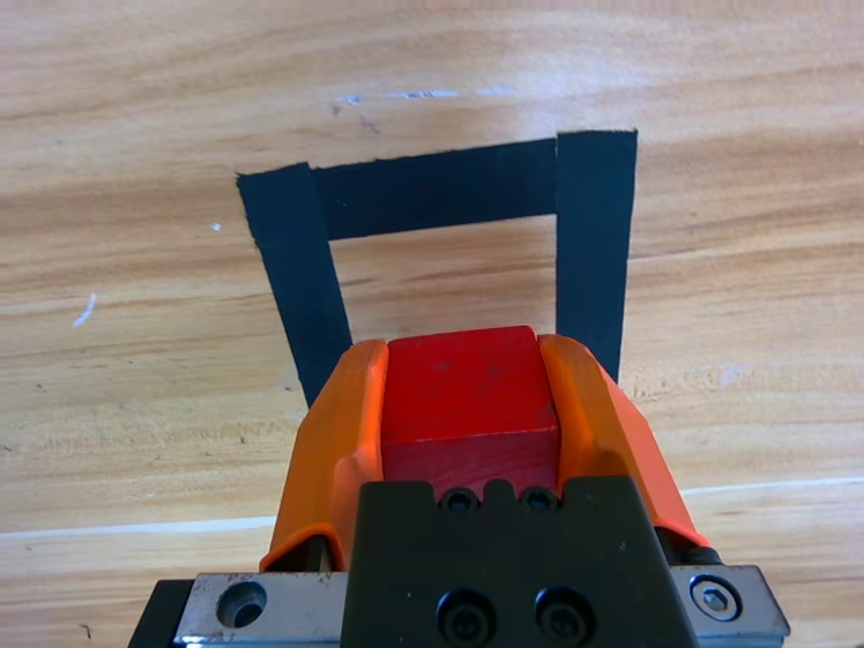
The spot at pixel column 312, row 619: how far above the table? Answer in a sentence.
Its height is 9.7 cm.
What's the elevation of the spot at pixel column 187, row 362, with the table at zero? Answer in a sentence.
It's 0.0 cm up.
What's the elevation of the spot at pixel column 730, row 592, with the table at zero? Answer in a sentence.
It's 9.3 cm up.
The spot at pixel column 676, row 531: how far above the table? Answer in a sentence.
Its height is 8.2 cm.
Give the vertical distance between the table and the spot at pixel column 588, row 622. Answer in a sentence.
Its height is 10.2 cm.
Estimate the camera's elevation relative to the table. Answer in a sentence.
It's 13.8 cm up.
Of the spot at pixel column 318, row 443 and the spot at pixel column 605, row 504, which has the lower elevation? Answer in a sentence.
It's the spot at pixel column 318, row 443.
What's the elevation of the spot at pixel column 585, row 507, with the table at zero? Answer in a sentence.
Its height is 8.6 cm.
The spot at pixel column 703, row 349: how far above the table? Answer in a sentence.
Its height is 0.0 cm.
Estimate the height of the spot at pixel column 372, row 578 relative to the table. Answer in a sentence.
It's 9.7 cm up.
